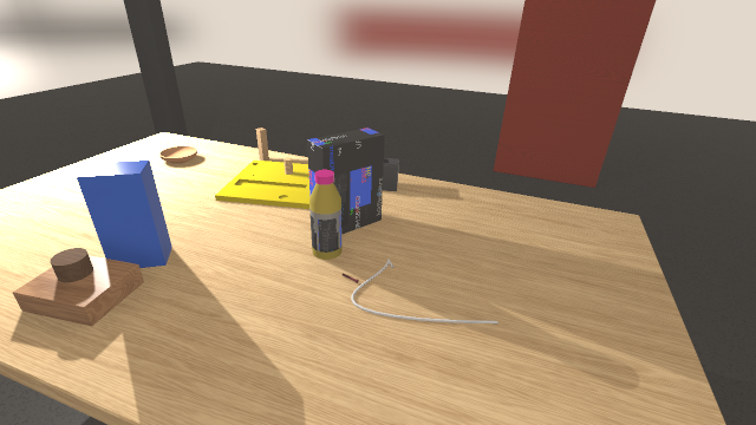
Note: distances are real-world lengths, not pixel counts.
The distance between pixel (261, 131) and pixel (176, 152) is 24.7 cm.
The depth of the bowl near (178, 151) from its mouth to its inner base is 2.1 cm.
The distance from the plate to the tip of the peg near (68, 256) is 2.9 cm.
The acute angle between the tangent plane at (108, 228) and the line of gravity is 0 degrees.
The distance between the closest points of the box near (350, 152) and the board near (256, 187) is 6.7 cm.
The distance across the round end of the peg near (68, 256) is 4.3 cm.
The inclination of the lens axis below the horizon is 29 degrees.
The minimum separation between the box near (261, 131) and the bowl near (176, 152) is 15.5 cm.
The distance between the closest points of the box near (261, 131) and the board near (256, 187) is 2.0 cm.
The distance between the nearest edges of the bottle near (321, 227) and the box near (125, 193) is 23.5 cm.
